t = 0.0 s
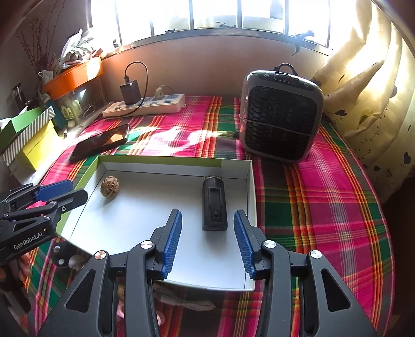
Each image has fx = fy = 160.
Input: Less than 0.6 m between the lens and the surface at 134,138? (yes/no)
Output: yes
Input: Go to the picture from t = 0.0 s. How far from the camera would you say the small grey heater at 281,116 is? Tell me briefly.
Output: It's roughly 0.182 m from the lens.
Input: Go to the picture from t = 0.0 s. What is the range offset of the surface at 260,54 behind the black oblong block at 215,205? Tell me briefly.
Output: The gap is 0.171 m.
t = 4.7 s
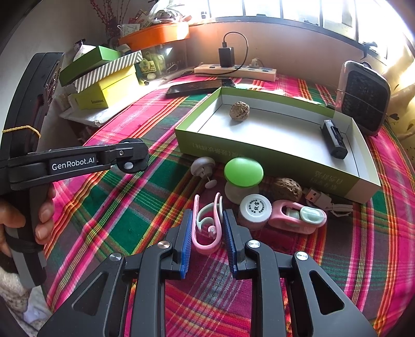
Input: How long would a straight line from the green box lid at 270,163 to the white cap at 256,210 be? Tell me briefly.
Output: Approximately 0.051 m.
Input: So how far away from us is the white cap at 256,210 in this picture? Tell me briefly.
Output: 0.119 m.
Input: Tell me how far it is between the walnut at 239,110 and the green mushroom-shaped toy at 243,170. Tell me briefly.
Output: That's roughly 0.119 m.
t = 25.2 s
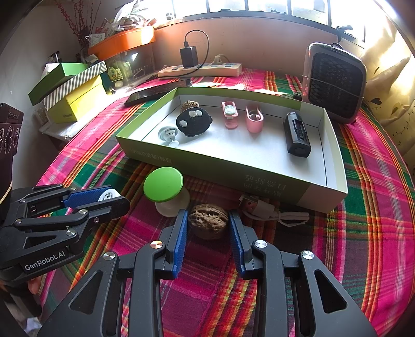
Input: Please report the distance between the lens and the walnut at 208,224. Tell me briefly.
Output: The walnut at 208,224 sits about 0.104 m away.
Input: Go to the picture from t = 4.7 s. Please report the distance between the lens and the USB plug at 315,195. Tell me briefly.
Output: Close to 0.120 m.
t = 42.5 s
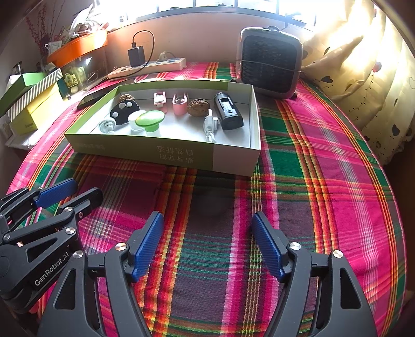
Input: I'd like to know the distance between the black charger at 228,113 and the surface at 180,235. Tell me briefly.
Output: My estimate is 0.142 m.
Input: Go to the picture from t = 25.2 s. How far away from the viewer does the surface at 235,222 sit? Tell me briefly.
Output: It's 0.099 m away.
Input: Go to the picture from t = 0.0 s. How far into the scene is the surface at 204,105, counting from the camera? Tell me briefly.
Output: The camera is 0.396 m from the surface at 204,105.
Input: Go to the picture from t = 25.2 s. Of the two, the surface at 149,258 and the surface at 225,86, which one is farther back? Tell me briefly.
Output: the surface at 225,86
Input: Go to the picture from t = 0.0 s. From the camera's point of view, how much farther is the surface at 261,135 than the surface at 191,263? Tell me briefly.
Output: Just about 0.067 m.
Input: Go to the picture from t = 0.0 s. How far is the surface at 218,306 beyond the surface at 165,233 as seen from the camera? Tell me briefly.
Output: Looks like 0.028 m.
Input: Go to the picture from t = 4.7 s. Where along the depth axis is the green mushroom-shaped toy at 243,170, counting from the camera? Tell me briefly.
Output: Depth: 0.131 m.
